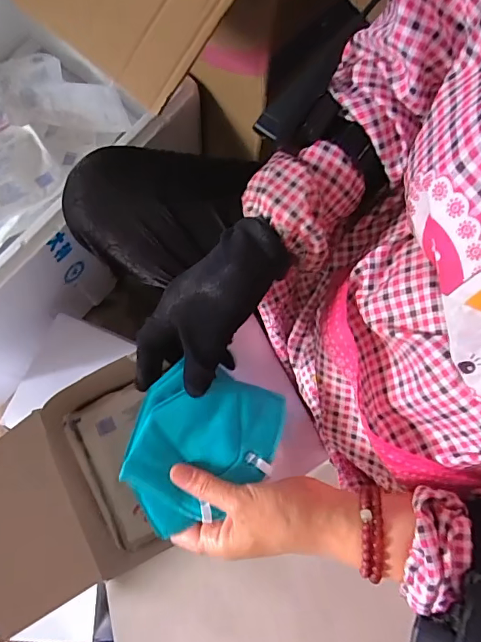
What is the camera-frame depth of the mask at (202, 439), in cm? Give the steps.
Opposite edges: (224, 370), (164, 539)
Actual span across the line of sight ≈ 14.9 cm
Span in pixels = sqrt((224 - 164)^2 + (539 - 370)^2) = 179 px
Focal length ≈ 460 px
Depth = focal length * actual span / span in pixels = 460 * 14.9 / 179 = 38.3 cm
